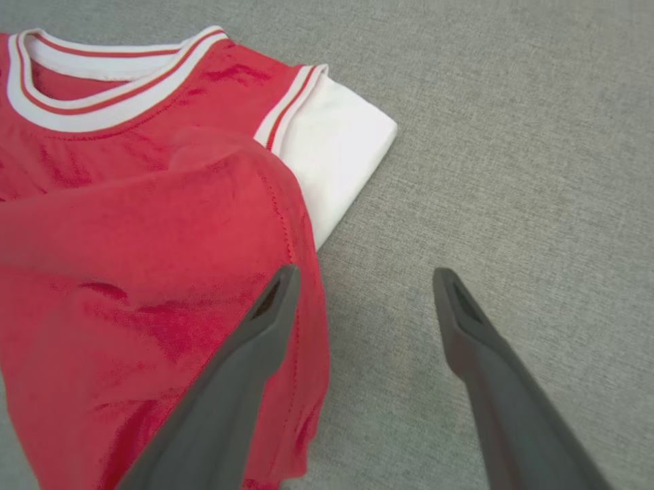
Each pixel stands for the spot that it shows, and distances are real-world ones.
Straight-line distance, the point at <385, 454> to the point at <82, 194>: 16.7 cm.
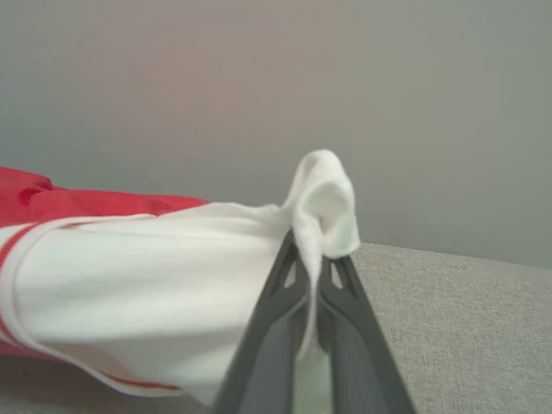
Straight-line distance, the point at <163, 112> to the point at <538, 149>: 39.4 cm.
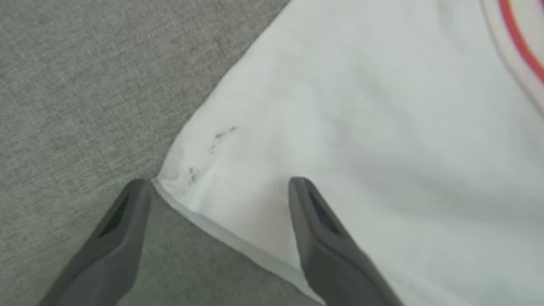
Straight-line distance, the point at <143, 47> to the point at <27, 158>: 5.2 cm.
